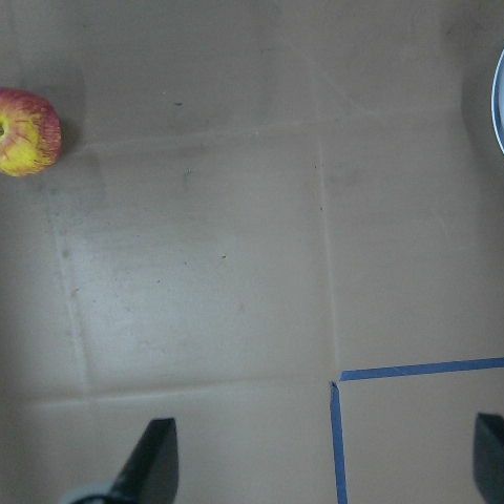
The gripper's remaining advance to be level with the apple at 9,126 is 0.226 m.
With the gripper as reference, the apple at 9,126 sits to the left.
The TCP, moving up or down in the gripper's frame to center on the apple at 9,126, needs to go 0.133 m up.
